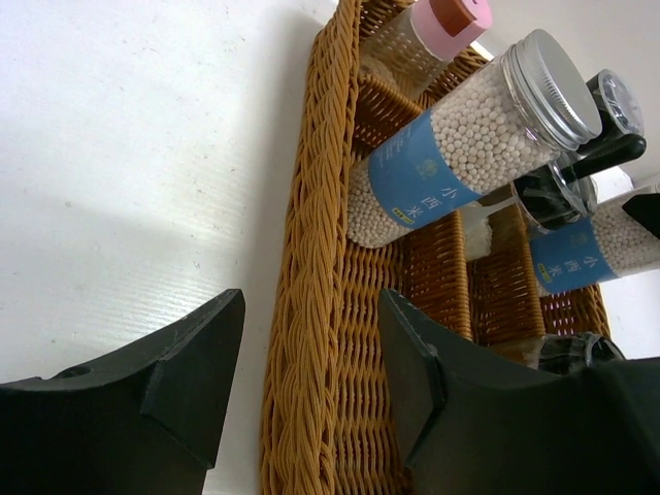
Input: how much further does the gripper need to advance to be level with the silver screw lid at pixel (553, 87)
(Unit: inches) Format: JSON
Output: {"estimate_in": 3.1}
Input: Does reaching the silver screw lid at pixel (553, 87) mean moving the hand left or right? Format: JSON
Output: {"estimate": "right"}
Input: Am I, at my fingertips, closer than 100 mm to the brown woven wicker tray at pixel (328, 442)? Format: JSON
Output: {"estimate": true}
